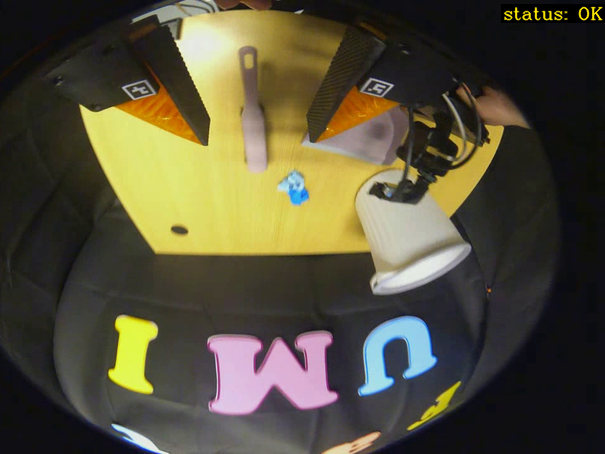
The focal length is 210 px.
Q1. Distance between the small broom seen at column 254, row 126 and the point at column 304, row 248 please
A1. 18.9 in

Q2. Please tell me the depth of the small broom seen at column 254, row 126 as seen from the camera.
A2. 10.3 in or so.

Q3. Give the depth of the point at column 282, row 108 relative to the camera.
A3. The camera is 10.9 in from the point at column 282, row 108.

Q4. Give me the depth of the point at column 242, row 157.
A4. 13.6 in from the camera.

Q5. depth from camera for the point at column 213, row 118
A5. Somewhere near 10.5 in.

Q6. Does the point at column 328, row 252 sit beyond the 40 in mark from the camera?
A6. no

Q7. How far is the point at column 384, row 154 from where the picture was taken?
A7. It's about 14.8 in away.

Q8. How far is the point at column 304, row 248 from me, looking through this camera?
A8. About 26.1 in.

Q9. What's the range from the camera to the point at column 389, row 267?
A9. About 12.8 in from the camera.

